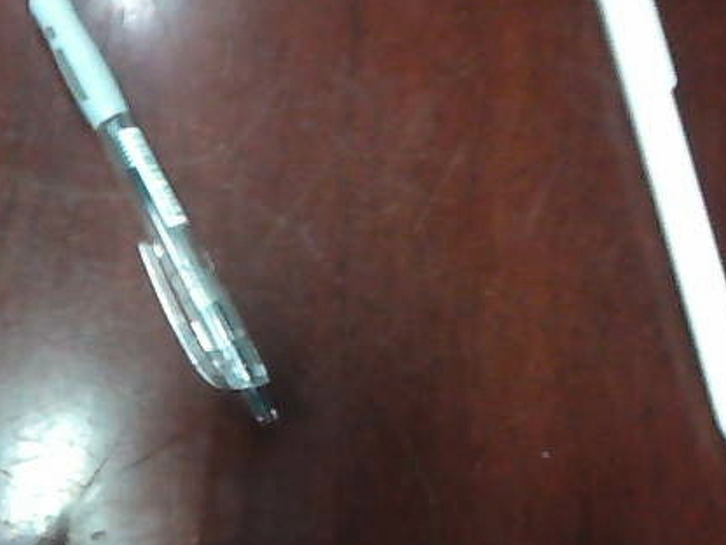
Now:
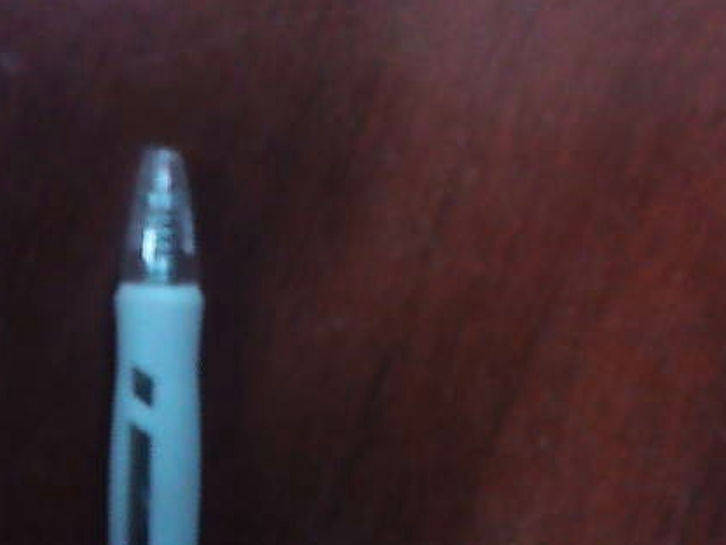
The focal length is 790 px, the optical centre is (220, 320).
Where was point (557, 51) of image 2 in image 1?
out of view
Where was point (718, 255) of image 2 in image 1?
out of view
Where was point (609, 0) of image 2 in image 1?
out of view
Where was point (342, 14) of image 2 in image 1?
out of view
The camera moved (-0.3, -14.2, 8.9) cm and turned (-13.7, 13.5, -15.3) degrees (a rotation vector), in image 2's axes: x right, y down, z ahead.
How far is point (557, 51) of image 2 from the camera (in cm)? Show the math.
Same point in image 1: out of view, so can't triangulate
Depth by eye: about 11.0 cm
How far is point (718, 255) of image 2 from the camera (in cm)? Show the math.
Same point in image 1: out of view, so can't triangulate
Depth by eye: about 12.2 cm
